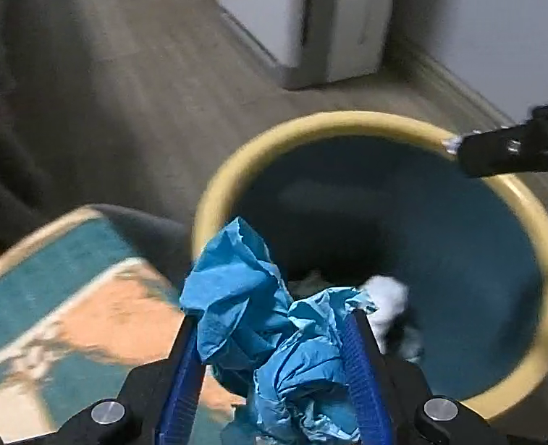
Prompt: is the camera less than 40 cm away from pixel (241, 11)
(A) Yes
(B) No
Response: B

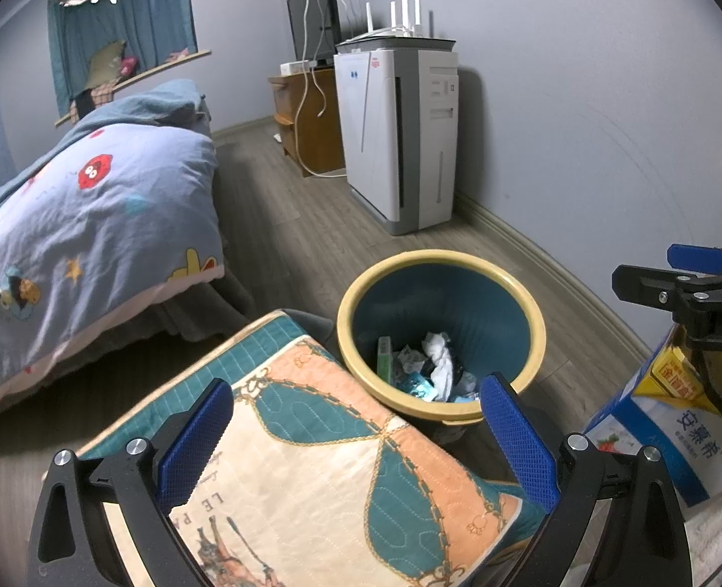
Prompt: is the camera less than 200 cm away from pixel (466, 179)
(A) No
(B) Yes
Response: B

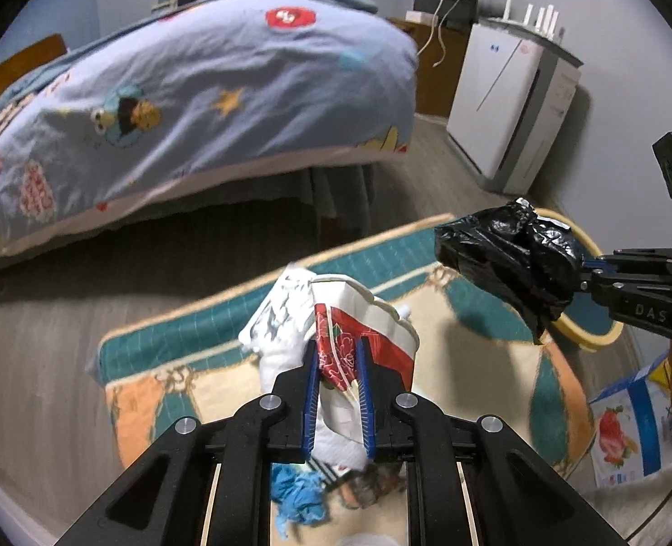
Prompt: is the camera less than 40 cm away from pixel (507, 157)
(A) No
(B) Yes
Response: A

